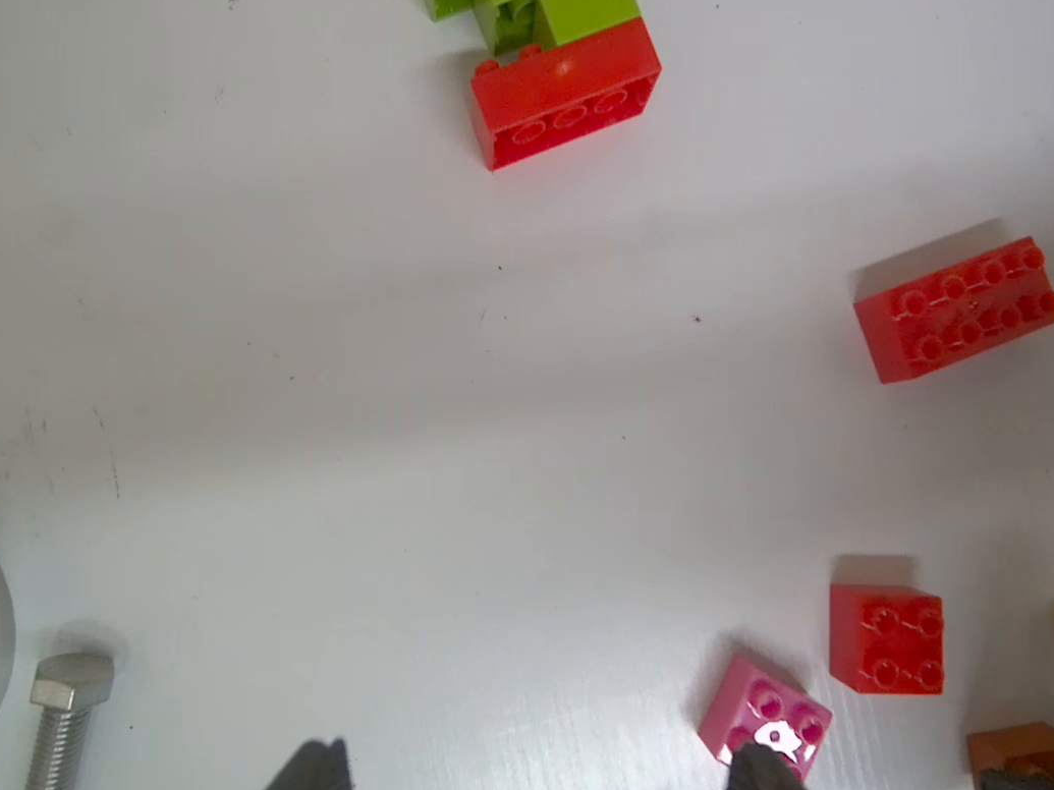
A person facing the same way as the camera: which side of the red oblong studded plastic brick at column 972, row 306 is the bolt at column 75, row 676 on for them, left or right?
Left
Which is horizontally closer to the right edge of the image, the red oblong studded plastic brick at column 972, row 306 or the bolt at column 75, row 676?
The red oblong studded plastic brick
